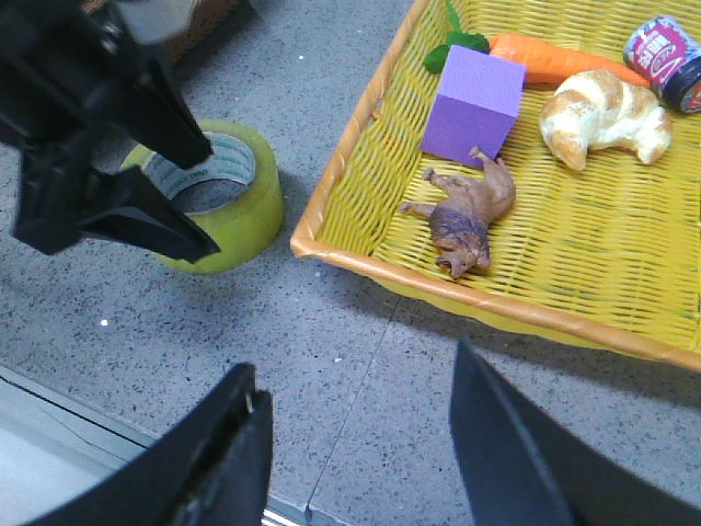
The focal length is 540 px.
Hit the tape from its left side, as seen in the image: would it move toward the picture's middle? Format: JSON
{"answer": "yes"}

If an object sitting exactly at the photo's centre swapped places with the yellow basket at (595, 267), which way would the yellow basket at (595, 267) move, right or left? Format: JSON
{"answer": "left"}

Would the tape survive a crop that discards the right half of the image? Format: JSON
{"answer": "yes"}

